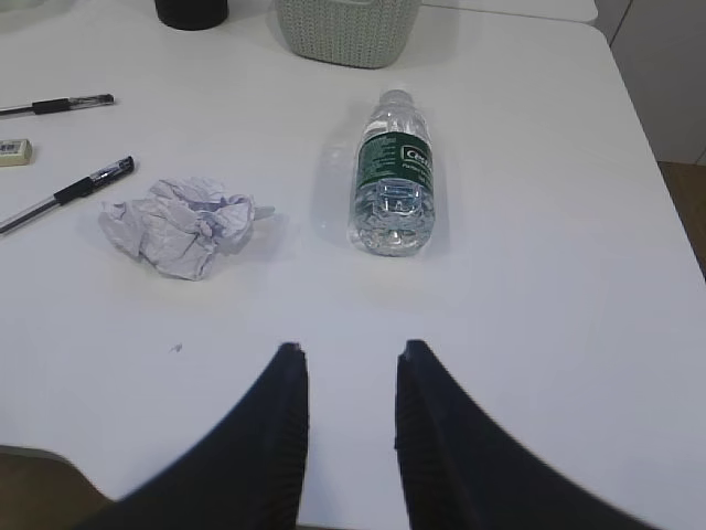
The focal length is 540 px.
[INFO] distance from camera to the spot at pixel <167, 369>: 350 millimetres
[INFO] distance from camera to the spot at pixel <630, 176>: 498 millimetres
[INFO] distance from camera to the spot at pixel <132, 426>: 327 millimetres
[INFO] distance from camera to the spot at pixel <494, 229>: 446 millimetres
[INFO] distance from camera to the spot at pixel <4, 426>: 321 millimetres
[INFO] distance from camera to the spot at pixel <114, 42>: 574 millimetres
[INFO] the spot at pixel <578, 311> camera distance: 401 millimetres
